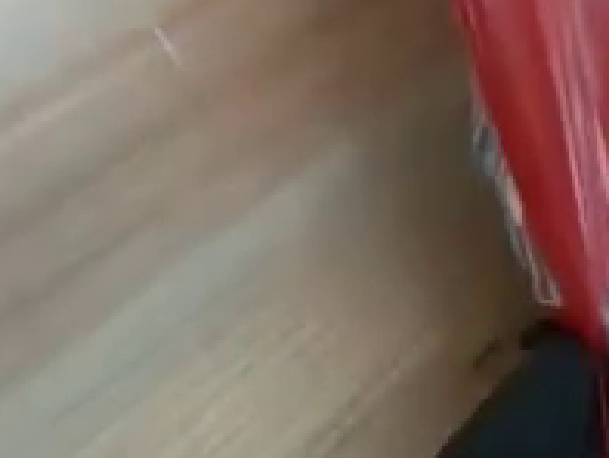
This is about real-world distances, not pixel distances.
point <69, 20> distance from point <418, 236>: 3.9 cm.
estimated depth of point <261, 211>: 9.2 cm.
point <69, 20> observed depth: 9.0 cm.
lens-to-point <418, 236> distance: 10.4 cm.
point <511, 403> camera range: 8.2 cm.
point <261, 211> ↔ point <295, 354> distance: 1.3 cm.
